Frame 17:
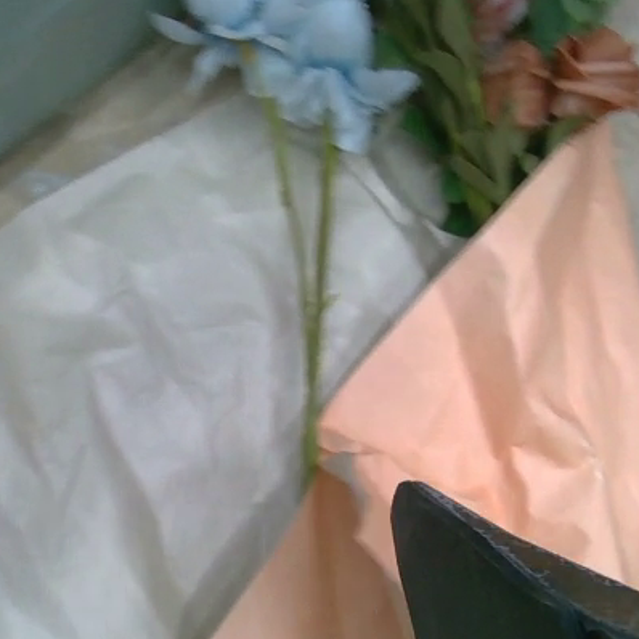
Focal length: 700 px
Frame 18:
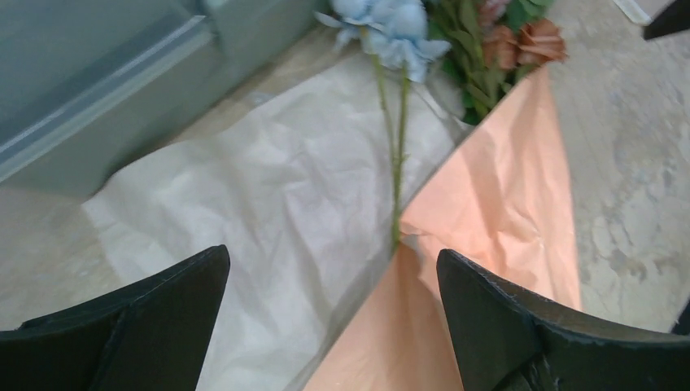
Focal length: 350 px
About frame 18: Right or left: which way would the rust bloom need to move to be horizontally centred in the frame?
left
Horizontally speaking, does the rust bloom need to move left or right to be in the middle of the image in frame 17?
left
